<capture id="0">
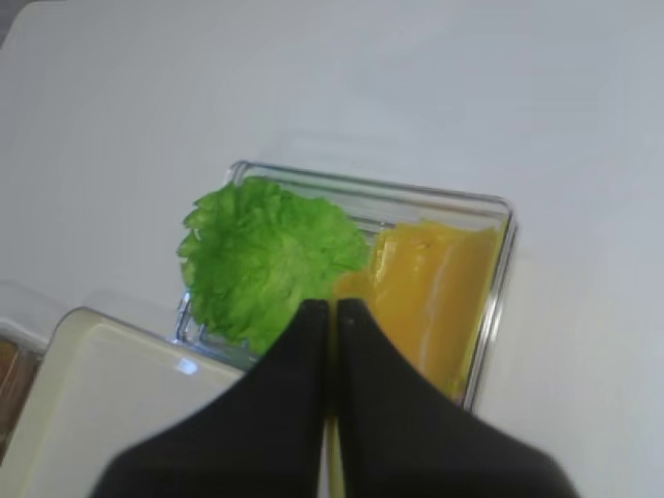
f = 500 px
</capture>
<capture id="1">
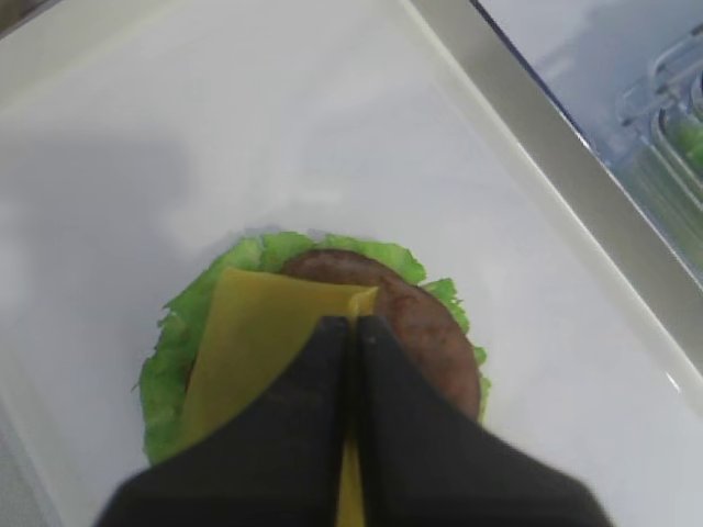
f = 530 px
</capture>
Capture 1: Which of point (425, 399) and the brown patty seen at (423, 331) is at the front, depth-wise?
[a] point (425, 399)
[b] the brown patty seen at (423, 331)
a

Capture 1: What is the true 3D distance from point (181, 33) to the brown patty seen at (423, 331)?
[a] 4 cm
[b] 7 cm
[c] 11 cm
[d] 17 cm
d

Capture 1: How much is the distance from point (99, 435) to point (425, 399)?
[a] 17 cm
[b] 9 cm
a

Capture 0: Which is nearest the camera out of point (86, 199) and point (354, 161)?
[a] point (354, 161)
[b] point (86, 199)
a

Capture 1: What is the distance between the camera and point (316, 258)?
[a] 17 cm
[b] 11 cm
a

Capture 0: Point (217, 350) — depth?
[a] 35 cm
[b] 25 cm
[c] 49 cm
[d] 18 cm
a

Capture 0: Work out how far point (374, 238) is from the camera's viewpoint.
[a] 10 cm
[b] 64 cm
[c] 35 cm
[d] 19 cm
c

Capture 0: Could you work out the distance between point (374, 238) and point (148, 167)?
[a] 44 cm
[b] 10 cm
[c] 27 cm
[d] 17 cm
c

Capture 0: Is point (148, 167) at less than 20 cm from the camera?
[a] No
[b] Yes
a

